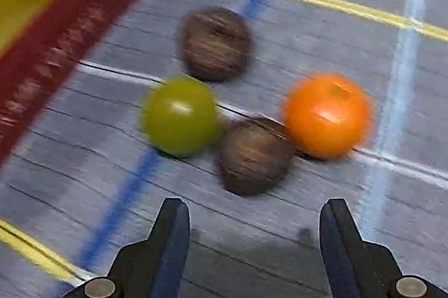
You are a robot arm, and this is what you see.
The green fruit near (180,114) measures 35 mm across.
